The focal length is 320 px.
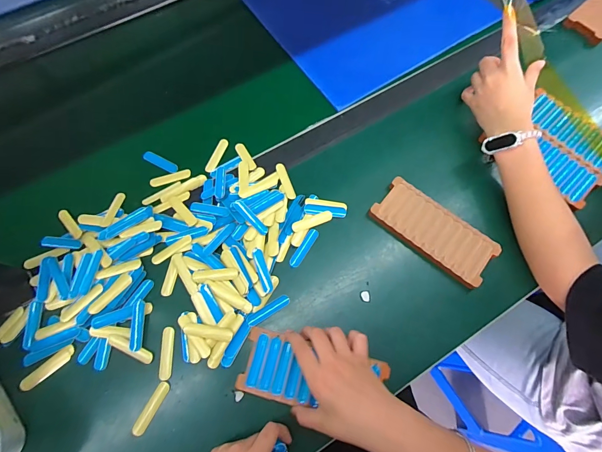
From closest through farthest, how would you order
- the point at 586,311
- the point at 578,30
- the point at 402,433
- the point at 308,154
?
1. the point at 402,433
2. the point at 586,311
3. the point at 308,154
4. the point at 578,30

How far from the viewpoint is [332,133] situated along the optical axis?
1.732ft

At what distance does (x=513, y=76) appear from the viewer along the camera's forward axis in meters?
0.450

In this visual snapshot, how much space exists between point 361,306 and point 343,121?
299mm

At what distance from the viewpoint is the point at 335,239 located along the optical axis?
0.466 meters

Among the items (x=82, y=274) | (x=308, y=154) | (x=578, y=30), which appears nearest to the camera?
(x=82, y=274)

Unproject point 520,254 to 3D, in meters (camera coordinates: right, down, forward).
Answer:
(0.306, 0.039, 0.448)

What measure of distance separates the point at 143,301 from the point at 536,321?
26.07 inches

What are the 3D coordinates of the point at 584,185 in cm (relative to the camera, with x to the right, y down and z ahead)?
(41.4, -6.0, 47.2)

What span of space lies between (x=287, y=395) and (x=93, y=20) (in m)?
0.733

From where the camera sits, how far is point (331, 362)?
35.6cm

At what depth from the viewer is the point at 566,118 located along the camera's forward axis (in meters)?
0.511

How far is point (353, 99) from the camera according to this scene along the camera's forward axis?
0.552 meters

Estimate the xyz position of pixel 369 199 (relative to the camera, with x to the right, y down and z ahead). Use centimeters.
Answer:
(10.4, -4.0, 48.7)

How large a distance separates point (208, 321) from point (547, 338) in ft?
1.913

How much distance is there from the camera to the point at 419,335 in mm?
424

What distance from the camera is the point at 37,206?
52.4cm

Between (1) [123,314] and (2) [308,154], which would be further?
(2) [308,154]

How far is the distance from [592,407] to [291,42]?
78.4 cm

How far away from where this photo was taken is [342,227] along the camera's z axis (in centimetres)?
47.2

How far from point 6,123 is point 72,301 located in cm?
63.9

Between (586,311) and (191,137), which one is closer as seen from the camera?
(586,311)

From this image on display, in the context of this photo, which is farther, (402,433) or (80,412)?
(80,412)
